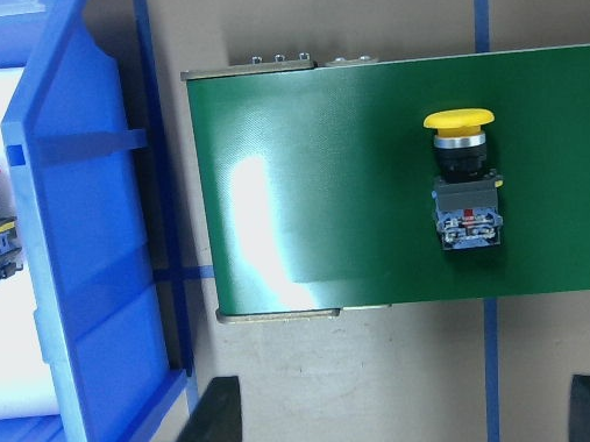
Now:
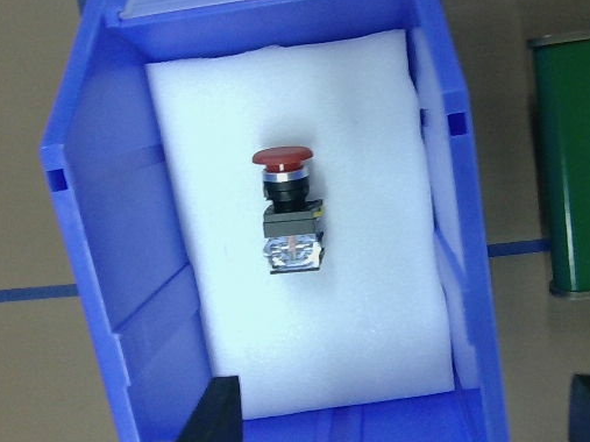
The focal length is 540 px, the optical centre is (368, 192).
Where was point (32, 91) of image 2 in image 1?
out of view
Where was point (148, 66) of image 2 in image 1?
out of view
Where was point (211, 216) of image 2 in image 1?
out of view
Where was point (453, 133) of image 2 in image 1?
[13, 163]
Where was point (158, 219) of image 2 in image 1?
out of view
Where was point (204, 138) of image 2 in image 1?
out of view
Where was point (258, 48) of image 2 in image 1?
out of view
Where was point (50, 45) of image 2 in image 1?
out of view
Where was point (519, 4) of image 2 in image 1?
[225, 36]
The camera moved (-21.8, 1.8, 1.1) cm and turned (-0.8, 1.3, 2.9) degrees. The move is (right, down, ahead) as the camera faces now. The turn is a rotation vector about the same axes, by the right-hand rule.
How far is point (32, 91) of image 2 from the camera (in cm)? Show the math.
Match in image 1: out of view, so can't triangulate
Estimated depth ≈ 38.2 cm
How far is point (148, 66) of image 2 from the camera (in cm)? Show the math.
Match in image 1: out of view, so can't triangulate
Estimated depth ≈ 34.9 cm
